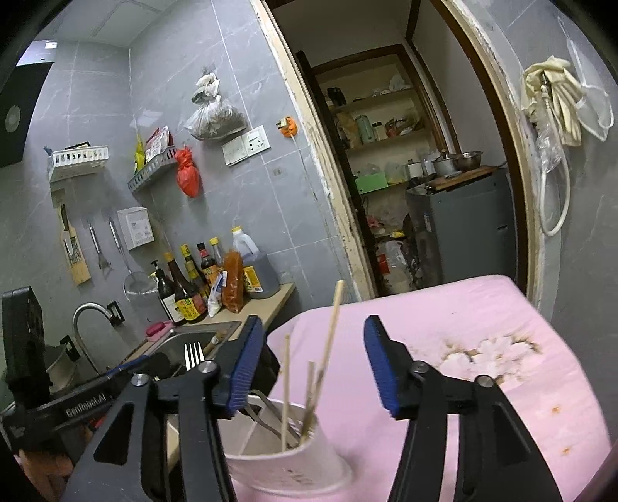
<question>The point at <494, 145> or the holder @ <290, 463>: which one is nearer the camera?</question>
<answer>the holder @ <290, 463></answer>
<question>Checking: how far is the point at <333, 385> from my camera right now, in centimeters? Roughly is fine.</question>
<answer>~34cm</answer>
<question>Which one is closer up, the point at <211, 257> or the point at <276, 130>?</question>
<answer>the point at <276, 130></answer>
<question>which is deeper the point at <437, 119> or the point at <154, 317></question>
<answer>the point at <437, 119></answer>
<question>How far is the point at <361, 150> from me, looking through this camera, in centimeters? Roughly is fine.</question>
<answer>~185cm</answer>
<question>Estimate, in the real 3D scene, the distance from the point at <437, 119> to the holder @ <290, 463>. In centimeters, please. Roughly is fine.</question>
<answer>~210cm</answer>
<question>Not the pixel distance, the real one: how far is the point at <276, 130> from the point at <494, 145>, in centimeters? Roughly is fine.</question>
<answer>~112cm</answer>
